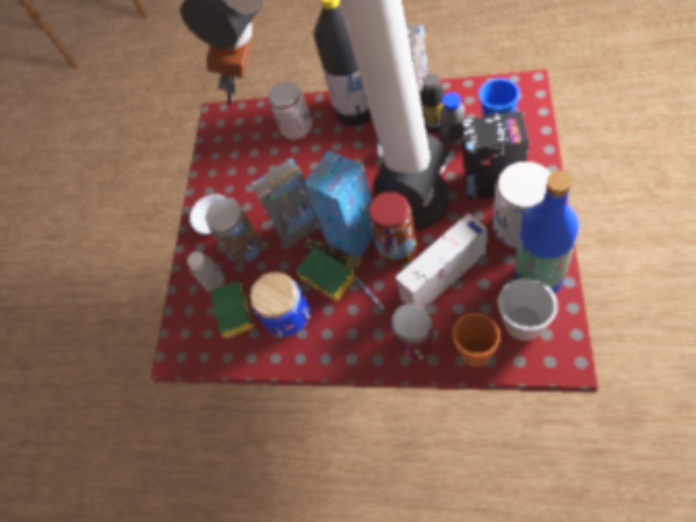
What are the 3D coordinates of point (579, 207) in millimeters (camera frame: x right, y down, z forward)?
(669, -165, 1953)

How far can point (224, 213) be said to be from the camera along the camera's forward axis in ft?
3.615

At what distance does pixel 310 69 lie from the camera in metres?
2.364

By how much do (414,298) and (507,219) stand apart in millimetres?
197

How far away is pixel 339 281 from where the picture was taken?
3.694 ft

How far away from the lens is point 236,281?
1.160m

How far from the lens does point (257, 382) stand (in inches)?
44.03

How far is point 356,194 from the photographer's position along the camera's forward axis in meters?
1.036

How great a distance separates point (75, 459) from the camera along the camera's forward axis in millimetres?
1854

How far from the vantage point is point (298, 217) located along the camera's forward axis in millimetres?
1150

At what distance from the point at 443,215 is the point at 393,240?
158mm

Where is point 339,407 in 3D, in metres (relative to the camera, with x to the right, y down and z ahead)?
(-0.029, 0.398, 1.806)

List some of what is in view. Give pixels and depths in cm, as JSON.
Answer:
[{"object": "sponge", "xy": [232, 310], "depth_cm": 113.7}, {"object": "jar", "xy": [279, 304], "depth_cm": 105.1}, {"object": "box", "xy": [288, 203], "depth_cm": 109.8}]
